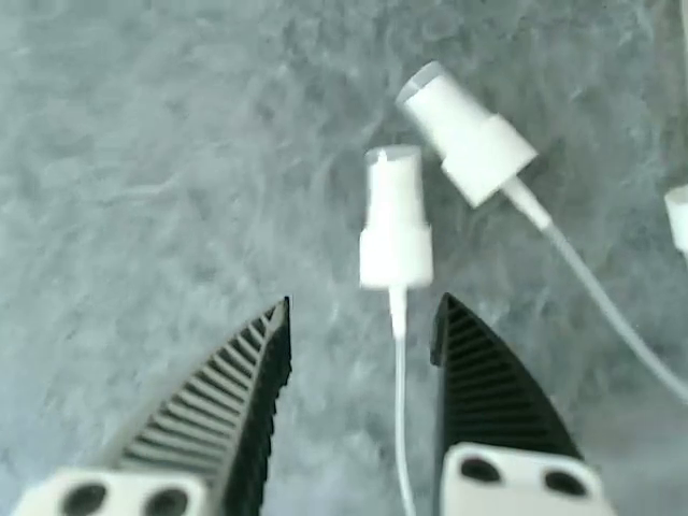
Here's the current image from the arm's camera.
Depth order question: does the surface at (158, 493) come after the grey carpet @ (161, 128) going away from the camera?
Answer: No.
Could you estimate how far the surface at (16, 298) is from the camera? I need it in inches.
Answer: 6.2 in.
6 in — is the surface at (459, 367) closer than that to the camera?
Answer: Yes.
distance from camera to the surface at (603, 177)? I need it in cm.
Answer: 14.9 cm.
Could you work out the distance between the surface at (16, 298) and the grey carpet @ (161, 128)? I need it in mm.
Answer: 72 mm.
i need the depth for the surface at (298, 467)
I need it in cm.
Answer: 16.9 cm.
